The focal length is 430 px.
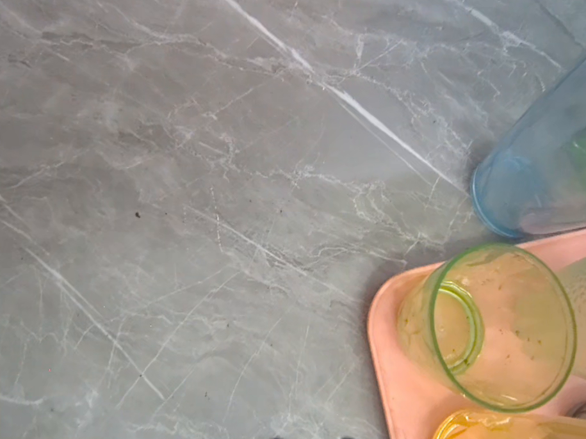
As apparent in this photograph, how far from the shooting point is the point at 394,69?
319mm

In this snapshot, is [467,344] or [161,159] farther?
[161,159]

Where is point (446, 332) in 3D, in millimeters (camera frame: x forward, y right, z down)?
(269, 98, 68)

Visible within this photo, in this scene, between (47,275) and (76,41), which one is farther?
(76,41)

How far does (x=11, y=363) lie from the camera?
0.25 metres

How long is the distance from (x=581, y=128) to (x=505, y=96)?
0.536ft

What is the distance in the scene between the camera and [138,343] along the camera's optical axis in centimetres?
26.1

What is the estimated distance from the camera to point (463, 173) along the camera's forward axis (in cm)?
30.4

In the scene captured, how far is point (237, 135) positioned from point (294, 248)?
0.271 ft

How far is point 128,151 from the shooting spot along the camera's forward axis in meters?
0.29

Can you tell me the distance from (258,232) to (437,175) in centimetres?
13.3

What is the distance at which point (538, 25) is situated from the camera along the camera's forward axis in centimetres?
34.0

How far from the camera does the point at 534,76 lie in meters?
0.33

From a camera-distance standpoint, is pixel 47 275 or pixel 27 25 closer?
pixel 47 275

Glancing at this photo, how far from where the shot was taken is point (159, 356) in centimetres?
26.0

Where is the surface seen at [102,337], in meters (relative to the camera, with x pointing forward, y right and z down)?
(0.260, -0.111, 0.065)

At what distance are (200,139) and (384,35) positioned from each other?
15.8 cm

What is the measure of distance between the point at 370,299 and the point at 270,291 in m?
0.07

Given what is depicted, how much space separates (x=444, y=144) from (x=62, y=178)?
258 mm

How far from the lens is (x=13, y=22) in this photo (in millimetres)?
302

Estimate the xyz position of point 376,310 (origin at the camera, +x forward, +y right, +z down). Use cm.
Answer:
(27.0, 5.4, 5.4)
